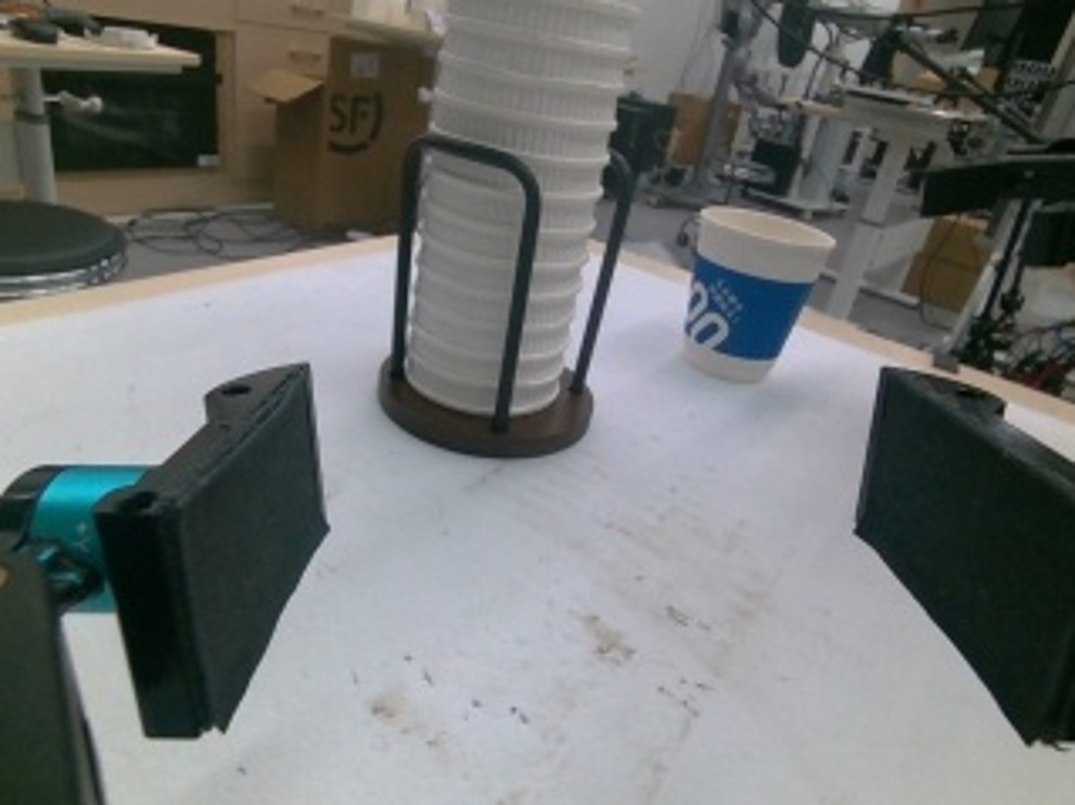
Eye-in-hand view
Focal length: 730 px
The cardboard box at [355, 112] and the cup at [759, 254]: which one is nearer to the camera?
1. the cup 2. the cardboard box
1. the cup

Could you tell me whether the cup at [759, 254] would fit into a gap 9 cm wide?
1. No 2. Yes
2. Yes

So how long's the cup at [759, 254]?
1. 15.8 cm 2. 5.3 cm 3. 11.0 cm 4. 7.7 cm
3. 11.0 cm

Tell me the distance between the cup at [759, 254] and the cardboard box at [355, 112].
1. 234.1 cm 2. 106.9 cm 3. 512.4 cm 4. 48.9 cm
1. 234.1 cm

